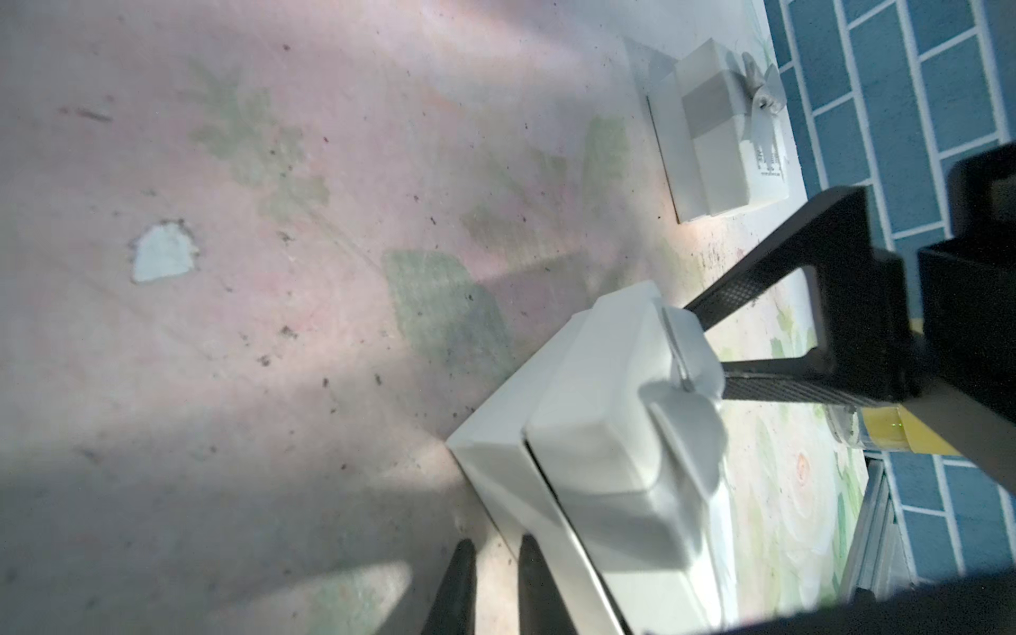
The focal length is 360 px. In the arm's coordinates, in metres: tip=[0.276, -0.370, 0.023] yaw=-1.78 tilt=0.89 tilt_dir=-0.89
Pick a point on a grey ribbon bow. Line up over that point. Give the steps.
Grey ribbon bow: at (767, 93)
Going straight down, the gripper lands at: (487, 538)
Offset right in the image ≈ 0.137 m
Offset up in the image ≈ 0.176 m
Image right, in the arm's axes = (cos(yaw), sin(yaw)) = (cos(-1.78), sin(-1.78)) = (-0.208, -0.978)
Image up, in the arm's axes = (-sin(yaw), cos(yaw)) = (0.978, -0.208)
Move = offset right · image right + offset up · image up = 0.137 · (-0.208, -0.978) + 0.176 · (0.978, -0.208) = (0.144, -0.171) m
Goal = tip + move = (0.276, -0.370) + (0.144, -0.171) = (0.420, -0.541) m
Distance to move = √(0.144² + (-0.171)²) = 0.224 m
Already lined up (within 0.02 m)? 0.224 ≥ 0.02, so no
